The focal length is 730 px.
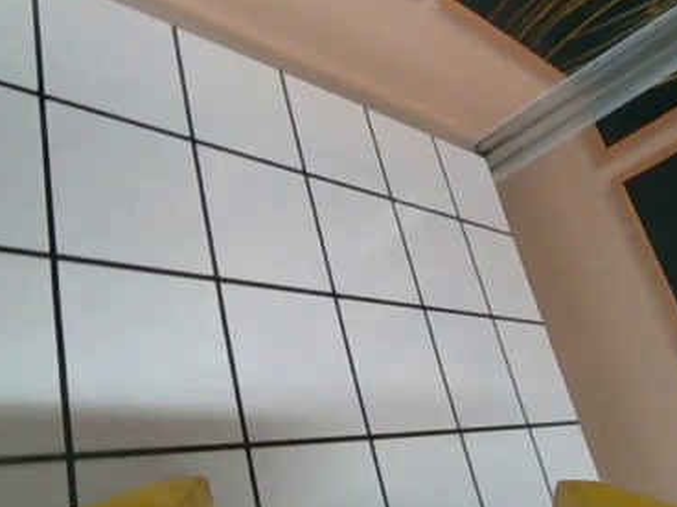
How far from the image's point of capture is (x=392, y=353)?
0.52 m

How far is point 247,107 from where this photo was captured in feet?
1.75

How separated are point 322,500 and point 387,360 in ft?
0.41

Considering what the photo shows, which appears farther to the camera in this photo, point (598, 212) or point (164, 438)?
point (598, 212)

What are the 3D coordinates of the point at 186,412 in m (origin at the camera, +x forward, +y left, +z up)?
(0.380, 0.078, -0.082)

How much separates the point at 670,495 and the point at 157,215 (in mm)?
538

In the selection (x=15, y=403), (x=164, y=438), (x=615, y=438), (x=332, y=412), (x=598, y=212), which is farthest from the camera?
(x=598, y=212)

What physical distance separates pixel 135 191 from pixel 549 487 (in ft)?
1.32

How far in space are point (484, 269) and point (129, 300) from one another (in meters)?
0.38

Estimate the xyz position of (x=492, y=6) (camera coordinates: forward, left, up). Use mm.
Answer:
(637, -136, 219)

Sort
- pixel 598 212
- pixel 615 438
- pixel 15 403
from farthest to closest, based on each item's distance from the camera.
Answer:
pixel 598 212 > pixel 615 438 > pixel 15 403

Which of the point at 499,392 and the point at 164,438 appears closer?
the point at 164,438

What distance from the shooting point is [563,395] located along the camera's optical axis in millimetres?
676

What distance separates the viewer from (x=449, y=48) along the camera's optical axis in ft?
2.21

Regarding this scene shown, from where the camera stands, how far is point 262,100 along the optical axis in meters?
0.55

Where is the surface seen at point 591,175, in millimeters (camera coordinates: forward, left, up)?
(772, -273, 84)

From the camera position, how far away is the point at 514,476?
0.56 meters

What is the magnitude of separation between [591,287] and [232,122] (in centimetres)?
43.4

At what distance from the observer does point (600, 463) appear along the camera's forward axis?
0.69 metres

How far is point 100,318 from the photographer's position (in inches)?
14.55

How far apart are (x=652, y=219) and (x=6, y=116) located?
595 mm

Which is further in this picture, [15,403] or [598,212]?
[598,212]

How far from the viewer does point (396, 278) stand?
0.57m
